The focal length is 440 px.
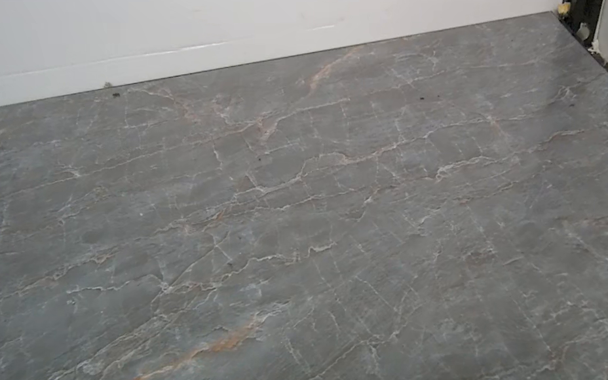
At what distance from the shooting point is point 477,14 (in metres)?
0.434

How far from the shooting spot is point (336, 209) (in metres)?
0.270

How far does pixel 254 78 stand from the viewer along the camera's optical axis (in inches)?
15.97

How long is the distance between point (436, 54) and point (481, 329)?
255mm

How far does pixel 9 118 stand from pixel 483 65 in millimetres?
401

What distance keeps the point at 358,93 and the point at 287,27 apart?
132 millimetres

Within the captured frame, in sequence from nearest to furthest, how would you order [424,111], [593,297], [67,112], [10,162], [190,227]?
[593,297] → [190,227] → [424,111] → [10,162] → [67,112]

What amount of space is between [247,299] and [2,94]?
0.391 metres

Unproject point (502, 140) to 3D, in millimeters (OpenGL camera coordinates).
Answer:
(136, 32, -282)

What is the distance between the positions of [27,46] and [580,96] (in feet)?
1.591

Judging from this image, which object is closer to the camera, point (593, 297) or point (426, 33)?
point (593, 297)

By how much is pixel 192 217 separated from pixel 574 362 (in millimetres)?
230

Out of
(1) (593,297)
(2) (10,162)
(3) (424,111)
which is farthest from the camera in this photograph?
(2) (10,162)

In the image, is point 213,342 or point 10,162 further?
point 10,162

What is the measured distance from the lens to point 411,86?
351 mm

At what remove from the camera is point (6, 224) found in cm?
33.3

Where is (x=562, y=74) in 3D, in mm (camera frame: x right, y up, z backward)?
(204, 87, -318)

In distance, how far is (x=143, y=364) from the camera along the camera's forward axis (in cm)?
22.9

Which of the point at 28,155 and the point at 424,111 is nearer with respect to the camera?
the point at 424,111

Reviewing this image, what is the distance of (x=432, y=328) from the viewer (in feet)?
0.649

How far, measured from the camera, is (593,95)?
0.955ft

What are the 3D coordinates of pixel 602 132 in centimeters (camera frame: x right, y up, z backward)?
(20.1, 3.8, -26.4)

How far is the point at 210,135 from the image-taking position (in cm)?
35.6
